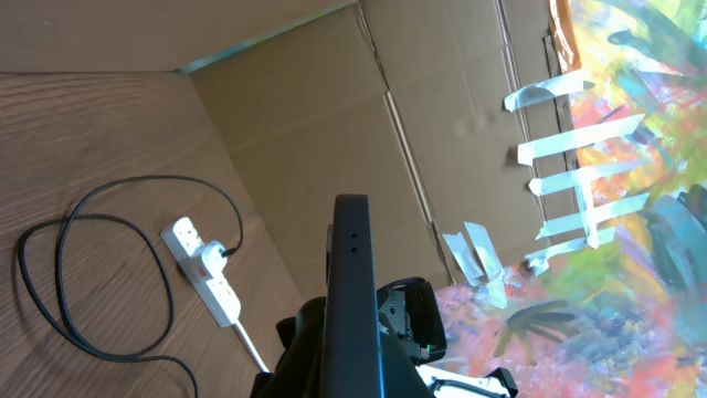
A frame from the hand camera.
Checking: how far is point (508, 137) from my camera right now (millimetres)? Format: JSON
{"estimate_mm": 922}
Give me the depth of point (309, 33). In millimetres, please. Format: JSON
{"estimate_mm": 837}
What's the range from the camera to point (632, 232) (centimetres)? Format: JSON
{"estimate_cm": 102.7}
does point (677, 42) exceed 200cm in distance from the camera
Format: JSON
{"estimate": false}
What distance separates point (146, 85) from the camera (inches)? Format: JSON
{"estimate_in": 26.7}
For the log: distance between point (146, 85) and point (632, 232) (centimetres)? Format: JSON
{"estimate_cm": 128.8}
